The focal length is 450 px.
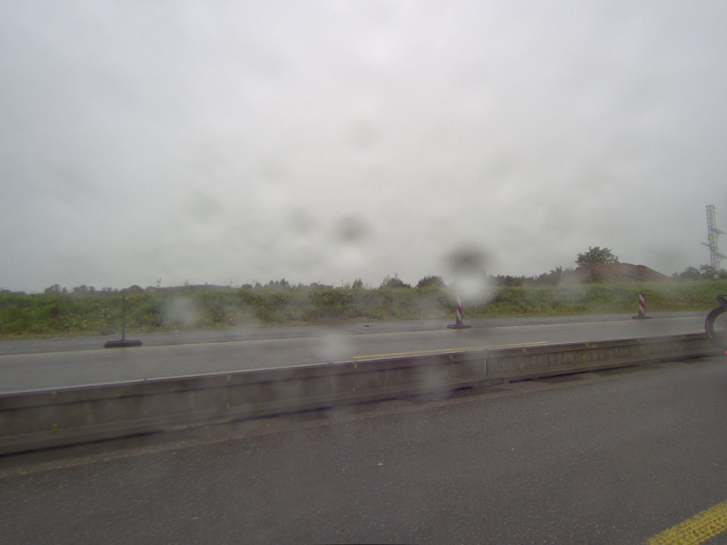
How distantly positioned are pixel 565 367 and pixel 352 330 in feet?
24.1

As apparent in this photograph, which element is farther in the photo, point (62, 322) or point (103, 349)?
point (62, 322)

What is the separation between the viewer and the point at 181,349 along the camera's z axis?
30.3 ft

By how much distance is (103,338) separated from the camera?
35.7 ft

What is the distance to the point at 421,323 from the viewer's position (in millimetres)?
15851

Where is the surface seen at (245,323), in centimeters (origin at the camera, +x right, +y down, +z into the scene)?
(-460, 191, 1738)

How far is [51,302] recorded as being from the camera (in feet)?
56.5

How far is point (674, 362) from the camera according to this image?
22.5 feet

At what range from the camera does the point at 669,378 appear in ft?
22.6

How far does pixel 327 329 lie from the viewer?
549 inches

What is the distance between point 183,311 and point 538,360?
15.5 metres

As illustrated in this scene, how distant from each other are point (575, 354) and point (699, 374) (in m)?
1.71

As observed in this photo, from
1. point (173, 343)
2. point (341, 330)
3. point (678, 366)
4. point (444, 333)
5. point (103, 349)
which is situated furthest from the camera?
point (444, 333)

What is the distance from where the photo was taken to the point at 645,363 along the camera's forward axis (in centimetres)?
711

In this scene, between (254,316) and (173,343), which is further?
(254,316)

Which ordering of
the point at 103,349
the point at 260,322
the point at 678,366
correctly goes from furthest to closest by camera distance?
1. the point at 260,322
2. the point at 103,349
3. the point at 678,366

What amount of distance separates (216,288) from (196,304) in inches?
73.0

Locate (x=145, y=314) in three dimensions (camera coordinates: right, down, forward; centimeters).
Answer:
(-818, 152, 1685)

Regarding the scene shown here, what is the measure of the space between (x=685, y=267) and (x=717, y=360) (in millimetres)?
1389

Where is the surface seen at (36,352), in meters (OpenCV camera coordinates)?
(-6.73, 1.57, 9.26)

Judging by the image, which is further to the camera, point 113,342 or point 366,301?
point 366,301

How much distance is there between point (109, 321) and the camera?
16.8 meters

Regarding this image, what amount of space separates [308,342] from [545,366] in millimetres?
5427
